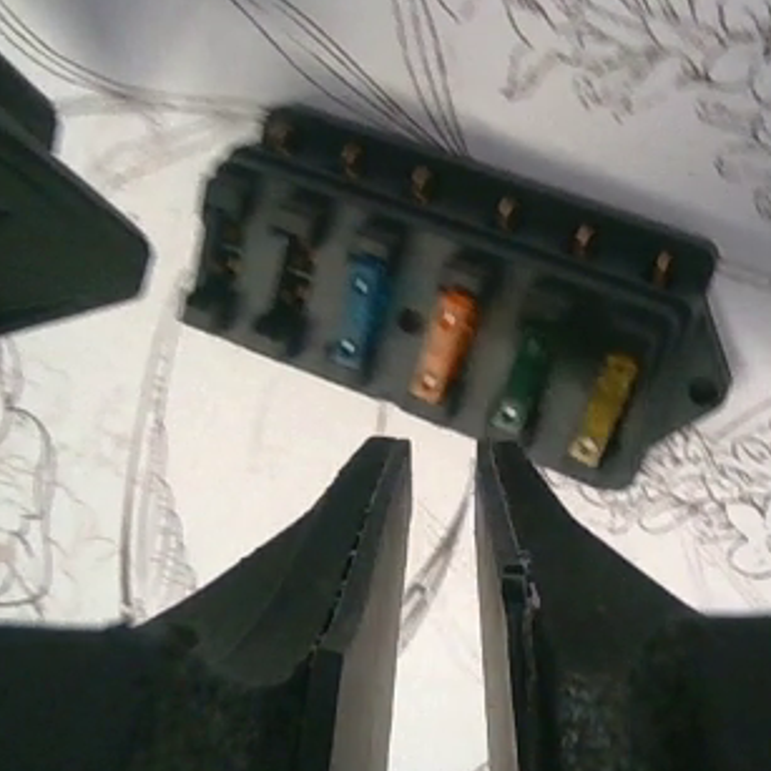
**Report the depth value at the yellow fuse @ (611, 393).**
Around 16.5 cm.

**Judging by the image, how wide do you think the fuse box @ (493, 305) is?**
Around 4.8 cm.

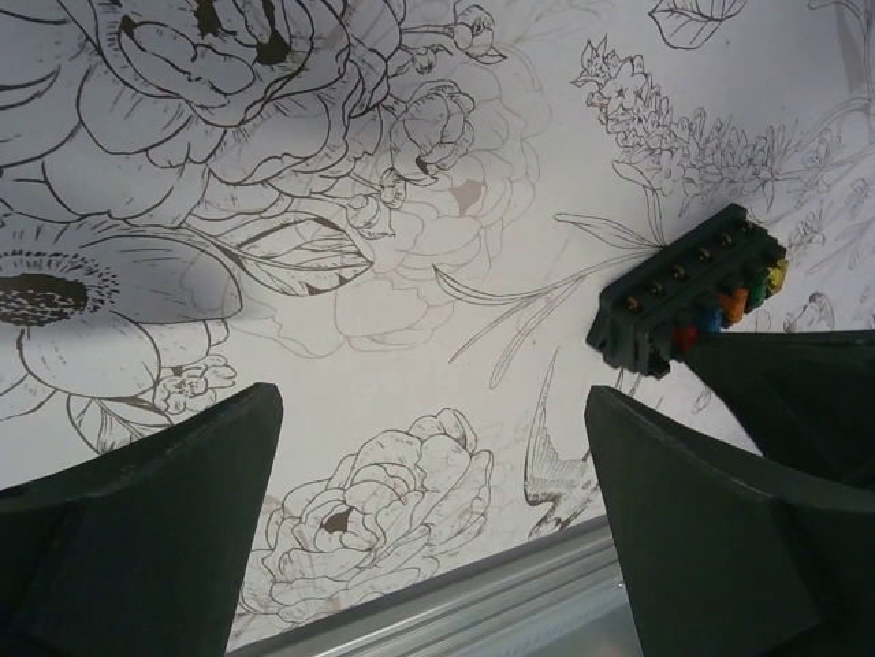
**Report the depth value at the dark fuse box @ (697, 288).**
Around 25.3 cm.

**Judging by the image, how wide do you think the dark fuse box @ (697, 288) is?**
Around 4.5 cm.

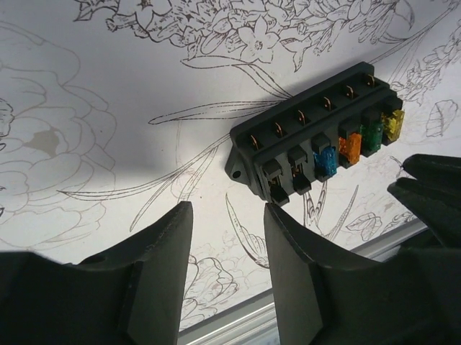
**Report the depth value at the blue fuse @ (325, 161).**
Around 15.5 cm.

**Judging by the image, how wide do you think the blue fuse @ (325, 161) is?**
Around 1.1 cm.

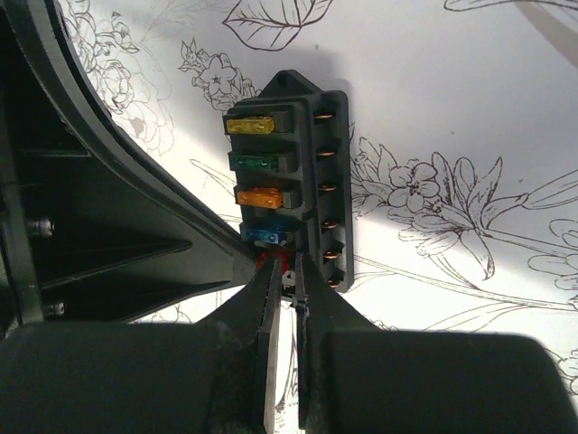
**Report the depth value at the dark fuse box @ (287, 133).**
Around 13.4 cm.

